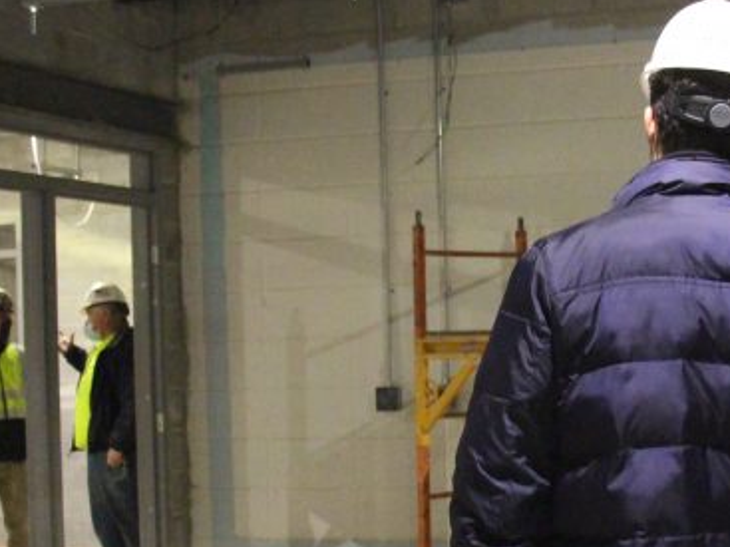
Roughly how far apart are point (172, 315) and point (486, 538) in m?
6.03

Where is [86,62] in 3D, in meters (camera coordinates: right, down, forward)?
(-1.30, -1.00, 7.16)

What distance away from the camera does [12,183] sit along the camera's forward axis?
21.2 feet

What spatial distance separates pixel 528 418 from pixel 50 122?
5289mm

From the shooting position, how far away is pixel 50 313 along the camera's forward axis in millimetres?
6600

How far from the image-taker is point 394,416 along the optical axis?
7.46 meters

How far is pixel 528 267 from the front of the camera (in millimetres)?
1873

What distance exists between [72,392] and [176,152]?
3.73 metres

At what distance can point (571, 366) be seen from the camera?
1.82 metres

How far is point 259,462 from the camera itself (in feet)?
25.2

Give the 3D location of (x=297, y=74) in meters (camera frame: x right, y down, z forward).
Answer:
(-0.34, -1.03, 7.71)

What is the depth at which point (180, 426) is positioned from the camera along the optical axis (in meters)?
7.75

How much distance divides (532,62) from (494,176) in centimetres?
60

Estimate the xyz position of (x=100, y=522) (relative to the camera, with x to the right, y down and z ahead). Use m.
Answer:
(-1.47, 1.40, 8.39)

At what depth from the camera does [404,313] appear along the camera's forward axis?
7.43 meters

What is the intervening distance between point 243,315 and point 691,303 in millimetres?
6062

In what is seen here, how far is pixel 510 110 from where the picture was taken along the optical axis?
7.31 m

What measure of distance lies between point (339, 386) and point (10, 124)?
2.10m
